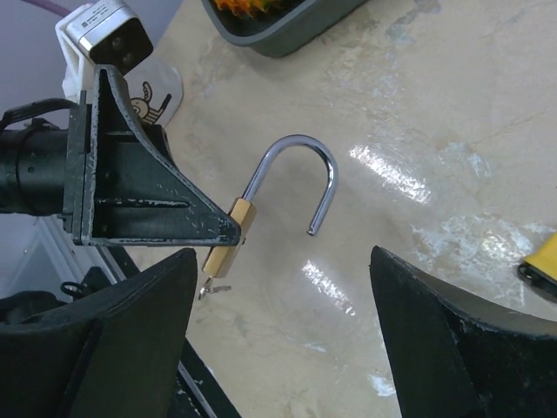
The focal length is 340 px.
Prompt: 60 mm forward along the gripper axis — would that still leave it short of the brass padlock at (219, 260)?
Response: no

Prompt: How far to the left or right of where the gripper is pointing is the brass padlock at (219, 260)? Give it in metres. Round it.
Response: The side offset from the fingertips to the brass padlock at (219, 260) works out to 0.04 m to the left.

